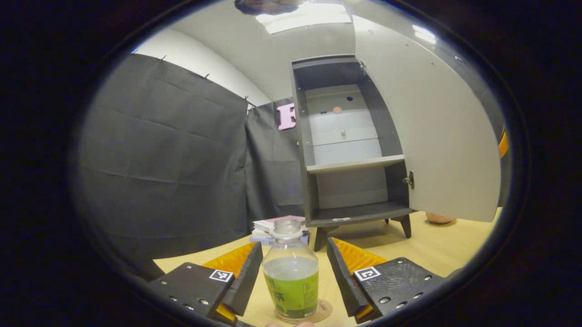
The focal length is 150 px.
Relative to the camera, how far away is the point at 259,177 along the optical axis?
121.2cm

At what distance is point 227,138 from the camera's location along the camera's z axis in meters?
1.187

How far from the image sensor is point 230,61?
5.617ft

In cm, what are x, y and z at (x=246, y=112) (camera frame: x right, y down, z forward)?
(-49.6, -67.5, 151.1)

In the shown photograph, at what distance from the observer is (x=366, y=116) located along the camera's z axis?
2.443 ft

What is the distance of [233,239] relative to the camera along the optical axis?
36.95 inches

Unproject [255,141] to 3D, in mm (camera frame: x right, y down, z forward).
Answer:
(-329, -260, 1348)

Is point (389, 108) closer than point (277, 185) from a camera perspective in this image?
Yes

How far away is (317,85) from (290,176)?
2.604 ft

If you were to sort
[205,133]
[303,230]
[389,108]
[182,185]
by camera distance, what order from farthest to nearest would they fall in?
1. [205,133]
2. [182,185]
3. [303,230]
4. [389,108]

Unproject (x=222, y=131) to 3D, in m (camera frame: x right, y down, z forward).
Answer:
(-0.593, -0.331, 1.141)

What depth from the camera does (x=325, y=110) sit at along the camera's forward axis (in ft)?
2.703

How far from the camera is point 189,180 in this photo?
0.812 metres

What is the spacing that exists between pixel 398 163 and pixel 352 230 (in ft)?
1.408

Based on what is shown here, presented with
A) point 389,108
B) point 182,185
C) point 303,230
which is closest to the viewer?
point 389,108

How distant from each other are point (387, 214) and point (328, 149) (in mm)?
507

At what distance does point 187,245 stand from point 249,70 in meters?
2.952

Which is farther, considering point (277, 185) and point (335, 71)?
point (277, 185)

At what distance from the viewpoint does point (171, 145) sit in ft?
2.354

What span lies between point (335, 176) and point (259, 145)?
0.834 m

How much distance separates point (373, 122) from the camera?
0.708 meters

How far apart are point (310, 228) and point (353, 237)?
23.2cm
